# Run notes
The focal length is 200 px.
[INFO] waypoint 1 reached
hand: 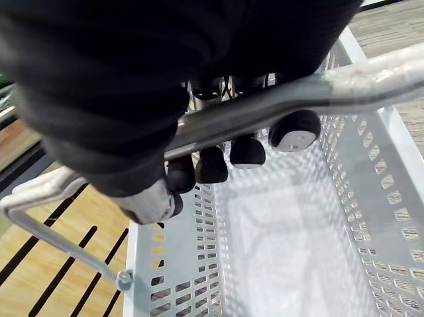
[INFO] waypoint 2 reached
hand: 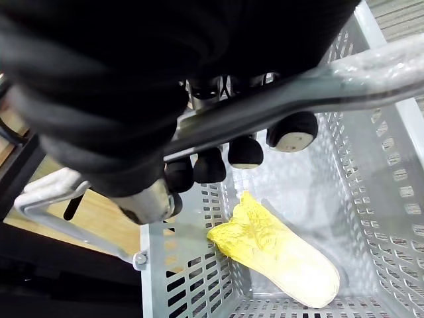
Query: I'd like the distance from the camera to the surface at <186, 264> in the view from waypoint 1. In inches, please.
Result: approx. 10.2 in
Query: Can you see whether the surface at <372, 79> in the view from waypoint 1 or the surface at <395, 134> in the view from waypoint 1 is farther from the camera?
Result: the surface at <395, 134> in the view from waypoint 1
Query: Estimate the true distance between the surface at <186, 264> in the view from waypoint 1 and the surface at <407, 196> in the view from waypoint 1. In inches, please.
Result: approx. 9.1 in
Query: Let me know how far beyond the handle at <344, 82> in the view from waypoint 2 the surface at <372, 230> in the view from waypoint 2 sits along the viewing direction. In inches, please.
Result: approx. 7.2 in
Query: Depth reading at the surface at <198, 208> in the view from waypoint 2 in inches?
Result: approx. 11.9 in
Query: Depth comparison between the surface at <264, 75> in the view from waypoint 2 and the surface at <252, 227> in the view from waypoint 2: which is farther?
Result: the surface at <252, 227> in the view from waypoint 2
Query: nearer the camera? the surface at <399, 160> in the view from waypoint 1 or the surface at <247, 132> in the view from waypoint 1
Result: the surface at <247, 132> in the view from waypoint 1
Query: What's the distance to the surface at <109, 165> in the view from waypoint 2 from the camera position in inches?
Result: approx. 2.5 in
